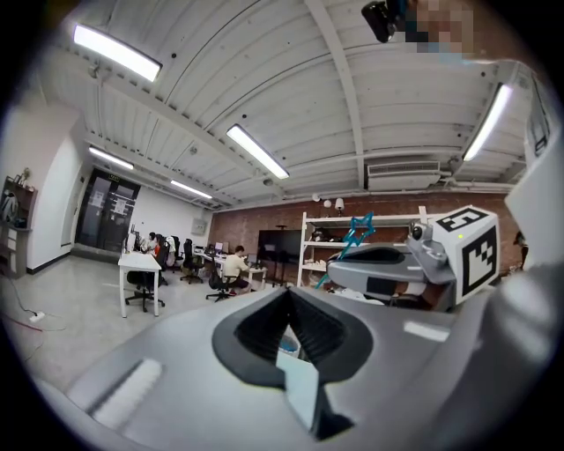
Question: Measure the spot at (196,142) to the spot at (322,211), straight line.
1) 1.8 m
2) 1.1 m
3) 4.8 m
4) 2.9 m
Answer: 4)

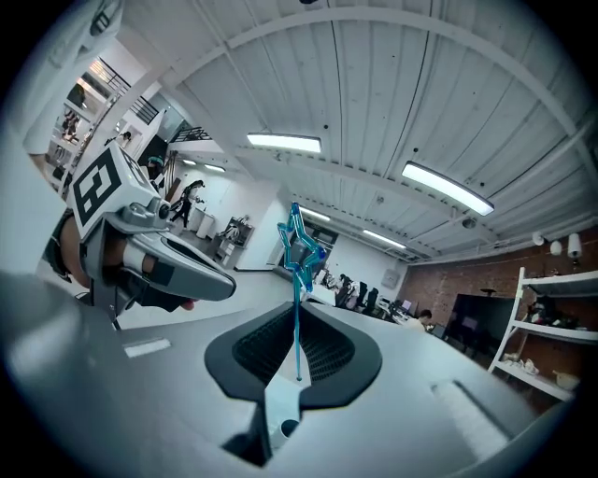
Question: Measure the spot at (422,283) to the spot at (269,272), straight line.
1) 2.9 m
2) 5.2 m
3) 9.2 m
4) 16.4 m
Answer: 2)

